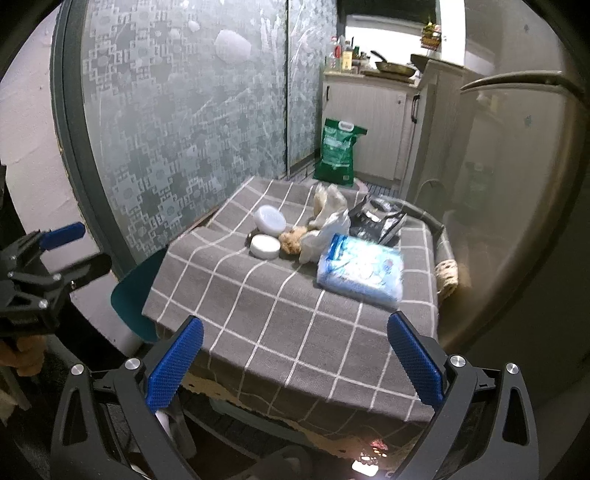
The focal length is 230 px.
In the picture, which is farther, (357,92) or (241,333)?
(357,92)

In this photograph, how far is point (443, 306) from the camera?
22.2cm

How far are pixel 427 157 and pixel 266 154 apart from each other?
0.71m

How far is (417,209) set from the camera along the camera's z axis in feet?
0.89

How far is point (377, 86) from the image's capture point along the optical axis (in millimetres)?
1040

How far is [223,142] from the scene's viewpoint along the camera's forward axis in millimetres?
702

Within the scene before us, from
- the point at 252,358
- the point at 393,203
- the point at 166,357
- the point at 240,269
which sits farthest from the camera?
the point at 393,203

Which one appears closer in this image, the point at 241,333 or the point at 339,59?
the point at 241,333

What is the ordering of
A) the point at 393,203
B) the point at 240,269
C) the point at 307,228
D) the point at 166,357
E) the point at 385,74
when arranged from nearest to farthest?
the point at 166,357
the point at 240,269
the point at 307,228
the point at 393,203
the point at 385,74

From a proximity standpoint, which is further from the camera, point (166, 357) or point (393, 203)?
point (393, 203)

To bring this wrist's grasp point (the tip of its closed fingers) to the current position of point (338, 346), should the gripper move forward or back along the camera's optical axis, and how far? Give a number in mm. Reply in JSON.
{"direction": "forward", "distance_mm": 25}

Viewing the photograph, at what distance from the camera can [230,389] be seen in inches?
7.11

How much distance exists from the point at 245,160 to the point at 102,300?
71.5 cm

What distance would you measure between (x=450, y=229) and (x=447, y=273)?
0.367 feet

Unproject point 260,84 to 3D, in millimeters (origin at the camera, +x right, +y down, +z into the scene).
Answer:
(-135, -661, 732)

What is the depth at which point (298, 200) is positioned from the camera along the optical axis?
1.026ft

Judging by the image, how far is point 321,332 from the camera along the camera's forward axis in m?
0.16

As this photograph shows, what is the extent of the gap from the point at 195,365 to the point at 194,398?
1.410 ft

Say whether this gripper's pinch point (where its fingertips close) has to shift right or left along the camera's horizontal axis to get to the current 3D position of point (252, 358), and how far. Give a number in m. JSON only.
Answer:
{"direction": "left", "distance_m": 0.033}

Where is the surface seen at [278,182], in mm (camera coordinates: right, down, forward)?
(-23, -101, 333)

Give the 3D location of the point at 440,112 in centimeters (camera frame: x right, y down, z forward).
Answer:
(34.4, -32.2, 37.7)

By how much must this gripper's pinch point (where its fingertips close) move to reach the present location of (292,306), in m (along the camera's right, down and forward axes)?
(-0.003, 0.009, 0.046)

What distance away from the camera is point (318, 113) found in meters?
1.38

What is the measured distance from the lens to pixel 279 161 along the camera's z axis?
1.09 metres

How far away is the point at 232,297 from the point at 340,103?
1446mm

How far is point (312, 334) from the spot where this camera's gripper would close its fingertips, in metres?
0.04

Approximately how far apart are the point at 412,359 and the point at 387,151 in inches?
57.98
